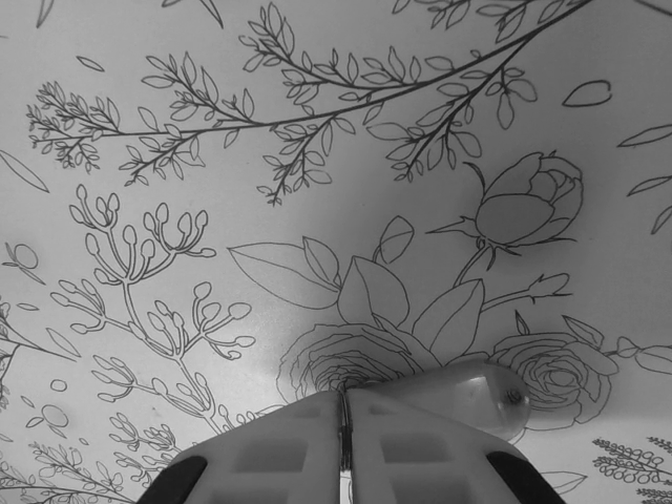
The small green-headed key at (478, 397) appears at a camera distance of 3 inches.
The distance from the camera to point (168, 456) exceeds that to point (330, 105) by 2 inches.
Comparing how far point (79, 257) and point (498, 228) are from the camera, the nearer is point (498, 228).
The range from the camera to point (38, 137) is 4 inches.
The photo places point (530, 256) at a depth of 3 inches.
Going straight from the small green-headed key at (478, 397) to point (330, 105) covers 3 inches.
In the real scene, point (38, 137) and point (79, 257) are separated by 1 inch, point to point.
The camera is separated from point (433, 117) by 3 inches.
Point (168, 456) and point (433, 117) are 5 inches apart.
